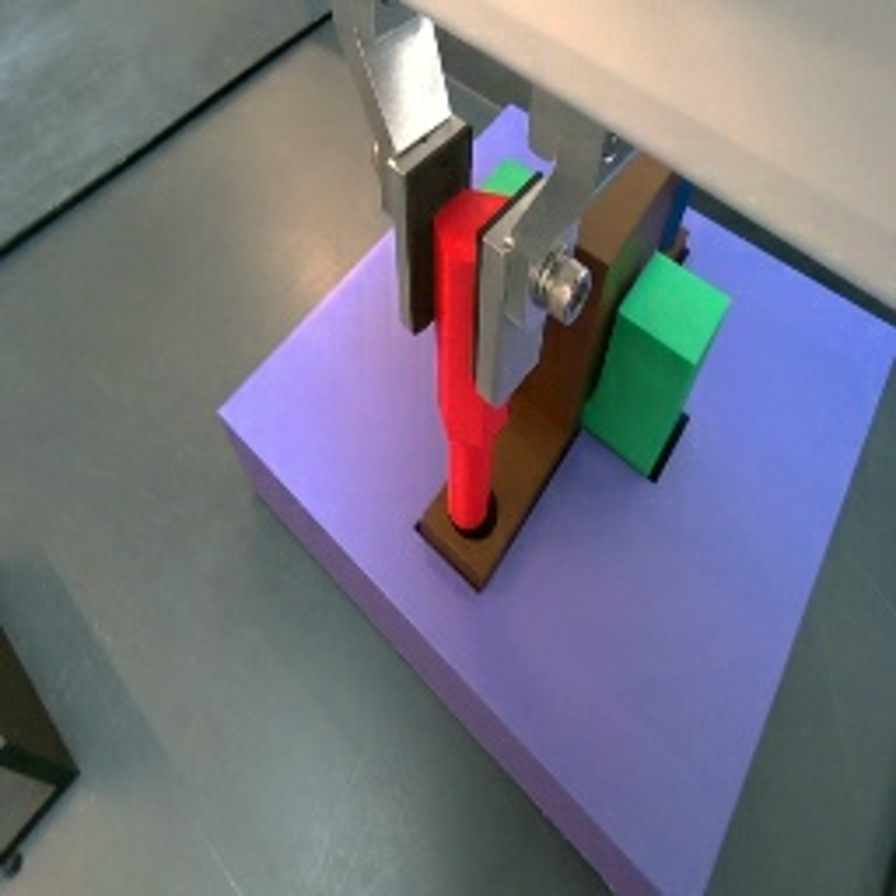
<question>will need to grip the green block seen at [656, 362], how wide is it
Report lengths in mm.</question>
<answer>31</answer>
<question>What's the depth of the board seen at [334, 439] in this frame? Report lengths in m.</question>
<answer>0.238</answer>
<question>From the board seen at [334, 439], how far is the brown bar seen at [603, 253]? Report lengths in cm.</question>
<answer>12.6</answer>
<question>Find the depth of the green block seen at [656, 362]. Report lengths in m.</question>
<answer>0.193</answer>
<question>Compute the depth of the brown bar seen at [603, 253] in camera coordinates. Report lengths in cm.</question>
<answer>17.0</answer>
